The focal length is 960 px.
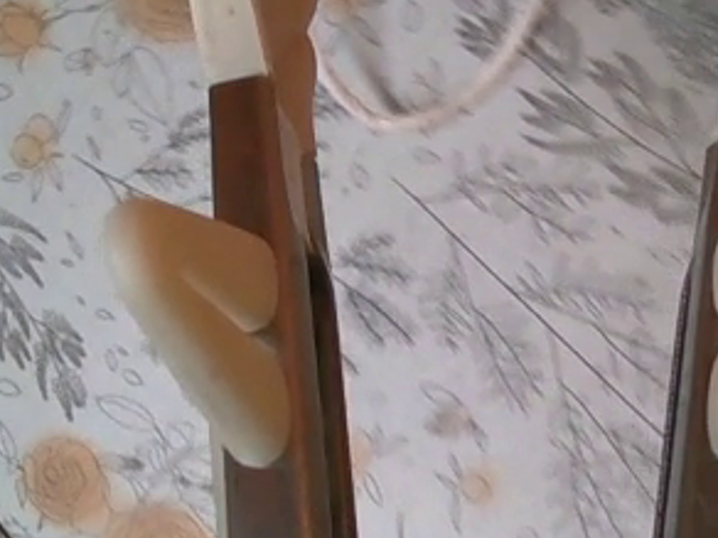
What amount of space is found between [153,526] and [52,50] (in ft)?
0.495

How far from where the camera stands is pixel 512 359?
0.274 metres

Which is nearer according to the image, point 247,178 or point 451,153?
point 247,178

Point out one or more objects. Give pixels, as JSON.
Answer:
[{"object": "white cord handle", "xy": [495, 70]}]

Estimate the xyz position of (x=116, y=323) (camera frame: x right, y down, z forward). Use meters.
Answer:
(-0.074, 0.017, 0.306)

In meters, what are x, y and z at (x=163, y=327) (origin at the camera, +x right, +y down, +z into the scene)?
(-0.015, 0.005, 0.077)

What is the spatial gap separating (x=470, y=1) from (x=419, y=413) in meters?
0.121

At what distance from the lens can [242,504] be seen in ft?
0.269

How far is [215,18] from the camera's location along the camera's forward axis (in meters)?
0.103

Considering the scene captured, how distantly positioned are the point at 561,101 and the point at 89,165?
0.478 ft

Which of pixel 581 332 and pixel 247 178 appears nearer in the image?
pixel 247 178

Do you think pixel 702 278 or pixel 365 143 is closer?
pixel 702 278

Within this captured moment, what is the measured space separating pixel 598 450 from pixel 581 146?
0.088 m

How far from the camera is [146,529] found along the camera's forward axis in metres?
0.300

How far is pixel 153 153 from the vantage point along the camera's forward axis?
1.004 ft

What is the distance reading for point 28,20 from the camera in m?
0.319

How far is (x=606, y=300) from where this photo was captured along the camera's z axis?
0.269m

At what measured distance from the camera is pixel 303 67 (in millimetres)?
107
